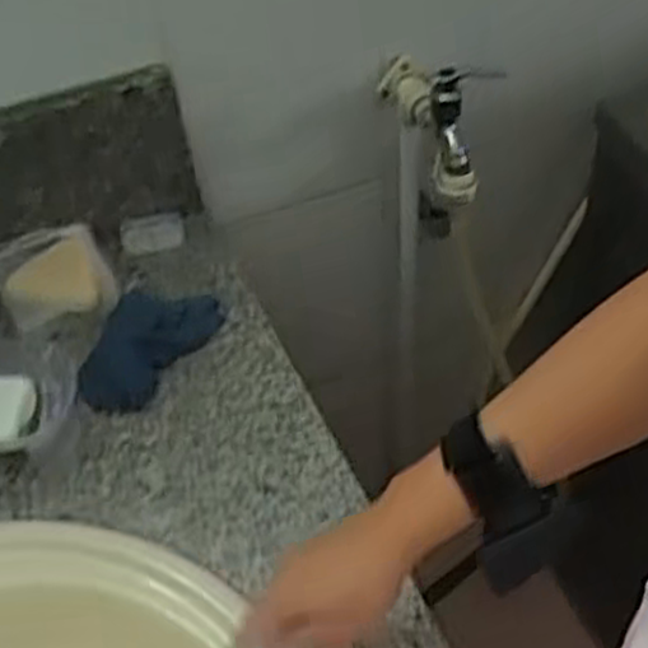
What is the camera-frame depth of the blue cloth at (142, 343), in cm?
84.5
